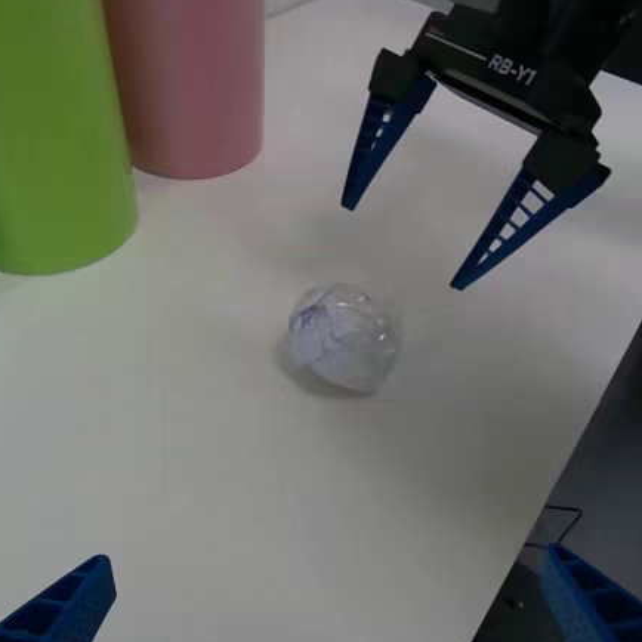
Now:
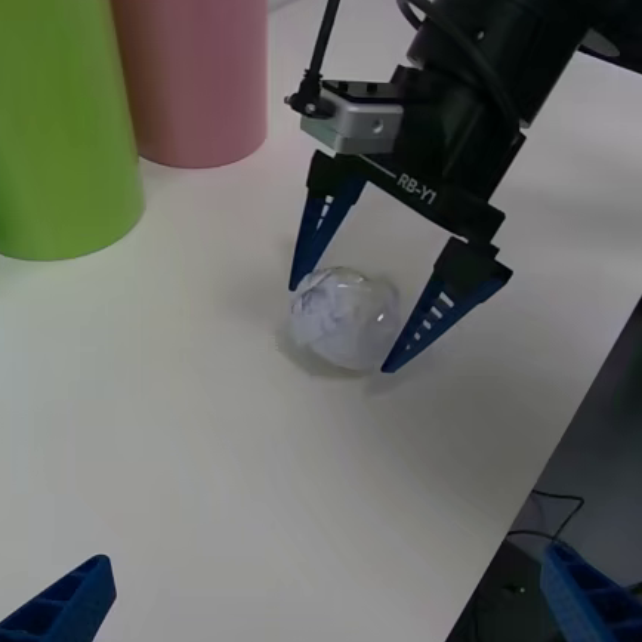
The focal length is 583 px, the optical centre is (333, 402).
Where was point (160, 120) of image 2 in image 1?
[154, 129]
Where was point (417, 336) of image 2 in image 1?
moved
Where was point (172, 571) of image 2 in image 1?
[164, 604]
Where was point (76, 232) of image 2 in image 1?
[66, 245]
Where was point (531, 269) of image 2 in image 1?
[535, 284]
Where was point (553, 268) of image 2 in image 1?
[558, 282]
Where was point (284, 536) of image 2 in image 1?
[282, 565]
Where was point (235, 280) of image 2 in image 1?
[232, 294]
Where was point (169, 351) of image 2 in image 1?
[162, 369]
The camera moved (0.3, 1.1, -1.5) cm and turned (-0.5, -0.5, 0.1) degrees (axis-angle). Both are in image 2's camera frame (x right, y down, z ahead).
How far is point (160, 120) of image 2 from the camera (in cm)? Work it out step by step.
In image 1: (154, 129)
Lens distortion: small
Corrected for the turn = (154, 129) rotated by (0.5, 0.5, -0.1) degrees = (158, 124)
Parallax in y = 124 - 120 = 4 px, too small to triangulate
Depth ≈ 53.1 cm
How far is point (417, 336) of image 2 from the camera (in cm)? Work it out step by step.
In image 1: it moved, so can't triangulate
Depth ≈ 37.3 cm
